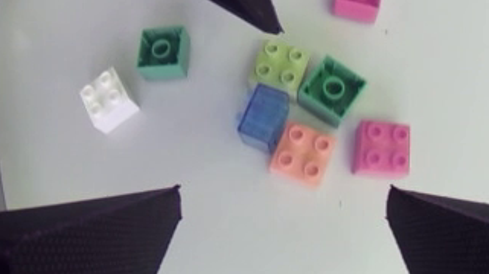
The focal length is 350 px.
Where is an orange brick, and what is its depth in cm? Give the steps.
Position in the image: (299, 152)
Opposite edges: (278, 144), (328, 163)
Apparent span = sqrt((328 - 278)^2 + (163 - 144)^2) = 53 px
Actual span: about 3.1 cm
Depth = focal length * actual span / apparent span = 350 * 3.1 / 53 = 20.5 cm
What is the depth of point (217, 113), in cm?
22.7
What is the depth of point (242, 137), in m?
0.200
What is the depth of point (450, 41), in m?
0.246
